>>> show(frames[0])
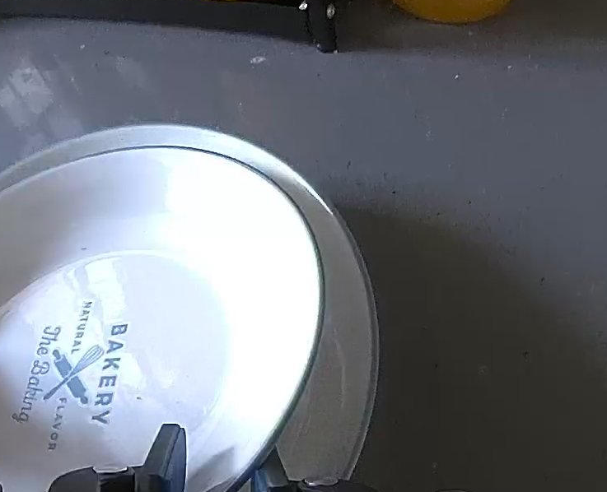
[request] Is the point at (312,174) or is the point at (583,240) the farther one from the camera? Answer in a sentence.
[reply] The point at (312,174) is the farther one.
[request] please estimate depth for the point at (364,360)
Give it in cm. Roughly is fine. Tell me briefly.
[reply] 16 cm, roughly.
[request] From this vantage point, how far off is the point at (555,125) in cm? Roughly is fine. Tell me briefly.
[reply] About 27 cm from the camera.
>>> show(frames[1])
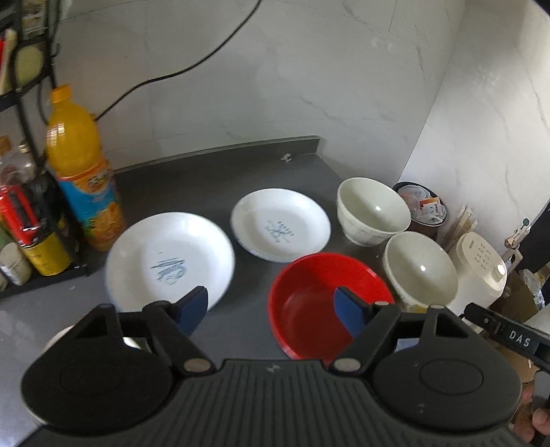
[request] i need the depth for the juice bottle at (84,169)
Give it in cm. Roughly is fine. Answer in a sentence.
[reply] It's 27 cm away.
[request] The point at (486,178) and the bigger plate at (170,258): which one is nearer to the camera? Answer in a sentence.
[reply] I'd say the bigger plate at (170,258).
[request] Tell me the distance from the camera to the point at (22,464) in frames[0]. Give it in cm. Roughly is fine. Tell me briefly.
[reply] Somewhere near 16 cm.
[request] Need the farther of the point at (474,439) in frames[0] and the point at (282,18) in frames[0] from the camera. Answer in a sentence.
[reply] The point at (282,18) in frames[0] sits farther back.
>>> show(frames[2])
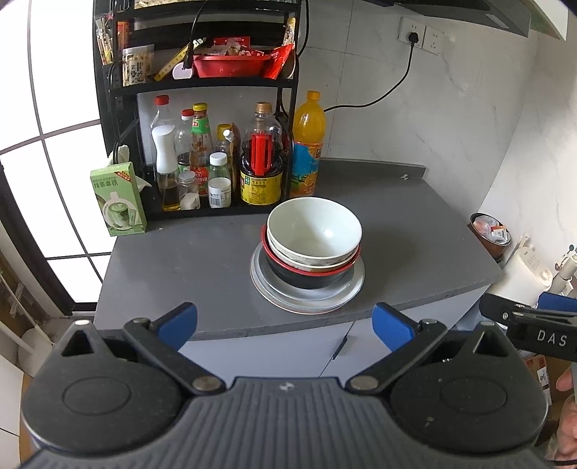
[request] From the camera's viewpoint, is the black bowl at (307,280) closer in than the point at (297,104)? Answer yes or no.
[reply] Yes.
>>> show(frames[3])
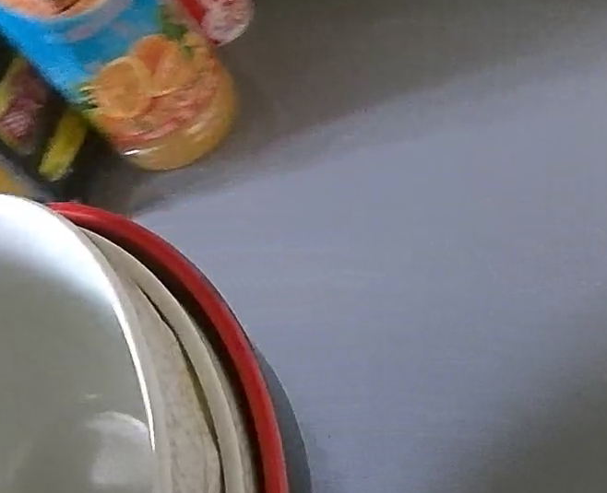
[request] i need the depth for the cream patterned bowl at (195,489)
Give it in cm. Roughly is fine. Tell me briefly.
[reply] 10 cm or so.
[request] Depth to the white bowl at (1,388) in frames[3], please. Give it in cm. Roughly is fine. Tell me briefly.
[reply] About 18 cm.
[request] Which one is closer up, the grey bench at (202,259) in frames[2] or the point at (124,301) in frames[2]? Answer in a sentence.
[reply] It looks like the point at (124,301) in frames[2] is nearer.
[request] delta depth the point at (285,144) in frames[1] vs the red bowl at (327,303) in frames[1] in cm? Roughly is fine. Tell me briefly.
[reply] Approximately 26 cm.
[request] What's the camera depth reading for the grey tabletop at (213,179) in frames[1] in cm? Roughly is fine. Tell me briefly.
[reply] Roughly 55 cm from the viewpoint.
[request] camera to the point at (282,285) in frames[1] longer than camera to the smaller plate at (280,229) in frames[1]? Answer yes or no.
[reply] No.
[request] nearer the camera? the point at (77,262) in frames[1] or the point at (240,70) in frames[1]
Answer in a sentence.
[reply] The closer one is the point at (77,262) in frames[1].
